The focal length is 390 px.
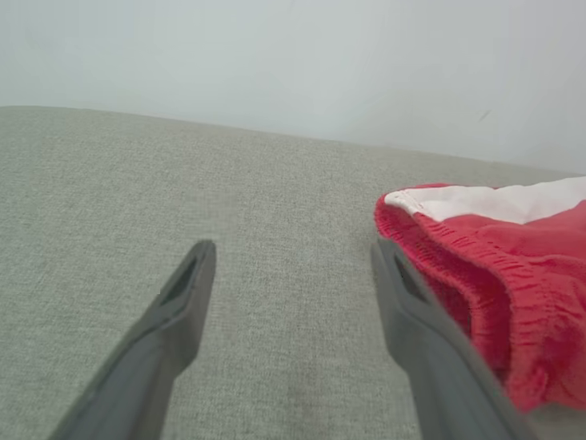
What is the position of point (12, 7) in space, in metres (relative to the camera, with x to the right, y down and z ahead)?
(-0.339, -0.257, 0.458)

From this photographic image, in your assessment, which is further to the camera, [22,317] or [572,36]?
[572,36]

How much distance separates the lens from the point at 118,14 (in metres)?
0.46

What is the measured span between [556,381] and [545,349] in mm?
18

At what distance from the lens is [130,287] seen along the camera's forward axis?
0.20 m

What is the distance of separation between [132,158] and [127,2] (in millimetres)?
270

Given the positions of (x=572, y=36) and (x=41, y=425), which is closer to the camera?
(x=41, y=425)

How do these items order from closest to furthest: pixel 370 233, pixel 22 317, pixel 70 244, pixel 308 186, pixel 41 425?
pixel 41 425 < pixel 22 317 < pixel 70 244 < pixel 370 233 < pixel 308 186

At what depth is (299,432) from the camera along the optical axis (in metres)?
0.15

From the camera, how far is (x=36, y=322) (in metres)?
0.18

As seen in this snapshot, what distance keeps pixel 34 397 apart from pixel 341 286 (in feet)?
0.50

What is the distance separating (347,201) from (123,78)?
38.8 centimetres

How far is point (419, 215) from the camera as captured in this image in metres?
0.20

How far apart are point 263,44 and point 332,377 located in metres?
0.43

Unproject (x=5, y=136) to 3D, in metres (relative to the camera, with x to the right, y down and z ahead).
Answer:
(-0.242, -0.071, 0.319)

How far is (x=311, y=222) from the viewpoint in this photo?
0.26m

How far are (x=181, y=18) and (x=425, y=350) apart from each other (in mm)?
503

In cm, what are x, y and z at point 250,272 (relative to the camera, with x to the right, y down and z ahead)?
(-2.3, 2.9, 21.6)

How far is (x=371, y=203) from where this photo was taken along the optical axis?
28.3 centimetres

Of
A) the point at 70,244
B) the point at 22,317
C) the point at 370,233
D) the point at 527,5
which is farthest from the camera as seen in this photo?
the point at 527,5

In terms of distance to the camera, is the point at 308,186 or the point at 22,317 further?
the point at 308,186

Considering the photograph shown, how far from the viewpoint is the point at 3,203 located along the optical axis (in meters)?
0.24

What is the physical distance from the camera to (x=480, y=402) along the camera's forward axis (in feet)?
0.20
